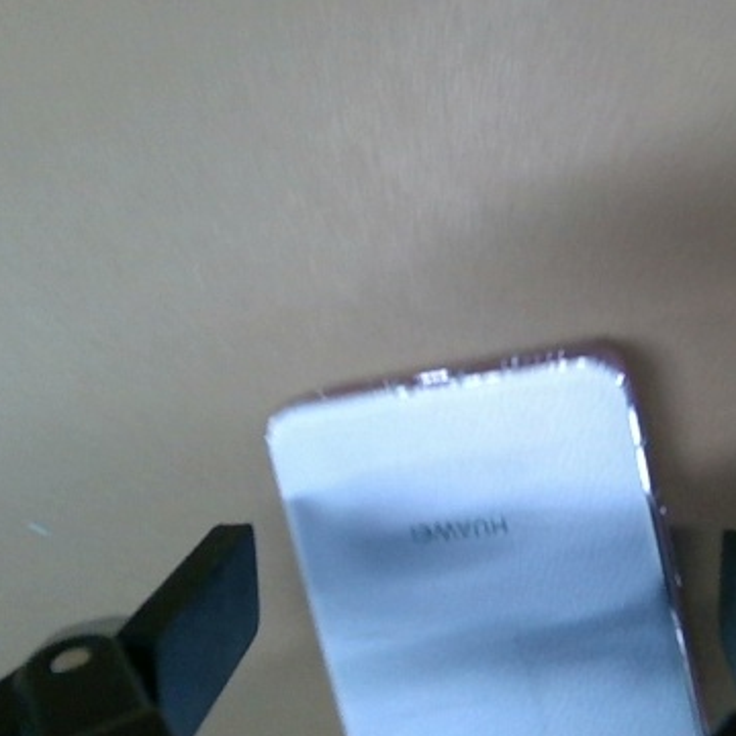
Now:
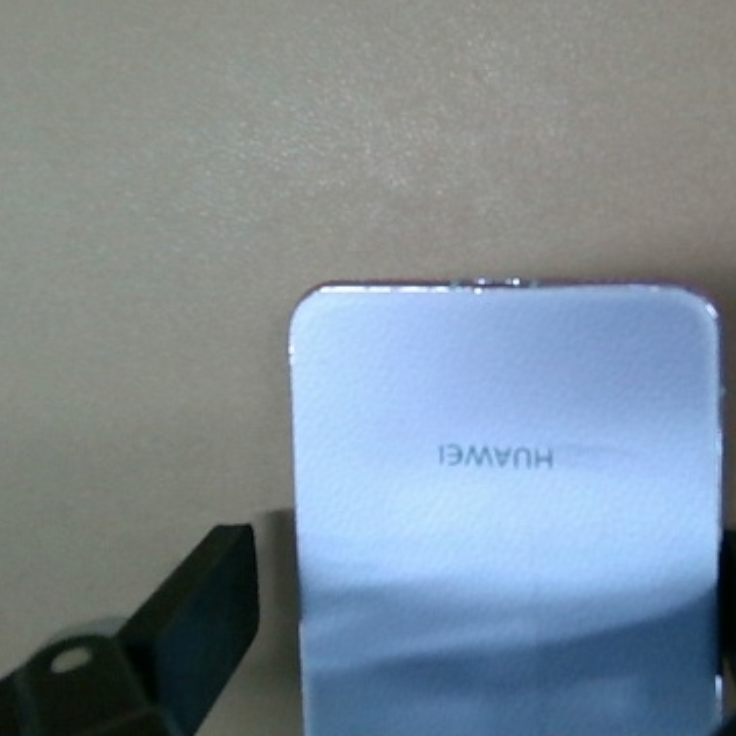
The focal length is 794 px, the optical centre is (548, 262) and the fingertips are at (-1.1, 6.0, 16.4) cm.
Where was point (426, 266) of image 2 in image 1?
[379, 357]
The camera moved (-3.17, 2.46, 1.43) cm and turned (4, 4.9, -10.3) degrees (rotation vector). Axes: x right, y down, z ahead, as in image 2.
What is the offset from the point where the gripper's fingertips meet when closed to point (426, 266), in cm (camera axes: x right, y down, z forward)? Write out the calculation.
Same point in image 1: (379, 357)
Lens distortion: small
Without the rotation = (379, 357) rotated by (-4, -4.9, 10.3) degrees = (285, 377)
Disparity in x = 285 - 426 = -141 px
Pixels from centre = 285 - 548 = -263 px
Depth = (focal length · move right - pixels from centre · move ahead) / disparity = (794 · (-3.17) - (-263) · 1.43) / (-141) = (-2516.98 - (-376.09)) / (-141) = -2140.89 / (-141) = 15.2 cm
Right of the camera = (x - centre x) · depth / focal length = (426 - 548) · 15.2 / 794 = -2.3 cm
Down from the camera = (y - centre y) · depth / focal length = (266 - 262) · 15.2 / 794 = 0.1 cm
Offset = (right, down, depth) - fingertips = (-2.3, 0.1, 15.2) - (-1.1, 6.0, 16.4) = (-1.2, -5.9, -1.2) cm
Between the fingers? no
